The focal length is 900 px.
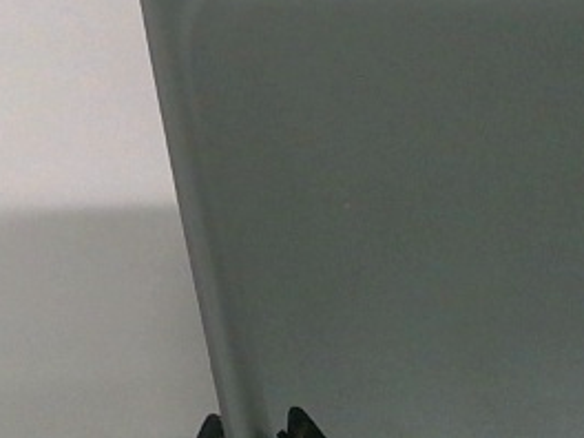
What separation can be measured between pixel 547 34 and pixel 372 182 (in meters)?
0.053

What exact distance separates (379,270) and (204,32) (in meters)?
0.047

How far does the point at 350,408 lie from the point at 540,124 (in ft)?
0.212

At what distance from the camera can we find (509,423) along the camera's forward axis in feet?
0.378

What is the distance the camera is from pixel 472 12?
0.161 m

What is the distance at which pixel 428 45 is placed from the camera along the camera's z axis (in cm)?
15.3

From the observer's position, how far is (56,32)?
27.4cm

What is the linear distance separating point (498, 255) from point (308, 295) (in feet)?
0.099

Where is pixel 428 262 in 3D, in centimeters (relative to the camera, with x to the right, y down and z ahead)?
(1.8, 0.6, 12.7)

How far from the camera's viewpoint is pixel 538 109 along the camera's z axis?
0.152 m

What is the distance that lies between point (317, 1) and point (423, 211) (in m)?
0.042

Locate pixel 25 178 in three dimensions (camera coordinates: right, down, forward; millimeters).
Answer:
(-73, -11, 237)

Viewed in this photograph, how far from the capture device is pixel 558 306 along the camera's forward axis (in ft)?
0.422

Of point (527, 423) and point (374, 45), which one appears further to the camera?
point (374, 45)

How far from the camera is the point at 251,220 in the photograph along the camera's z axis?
123 millimetres

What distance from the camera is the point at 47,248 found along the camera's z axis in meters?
0.226

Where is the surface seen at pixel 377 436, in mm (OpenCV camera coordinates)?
(10, 26, 108)

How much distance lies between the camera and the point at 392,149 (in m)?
0.138
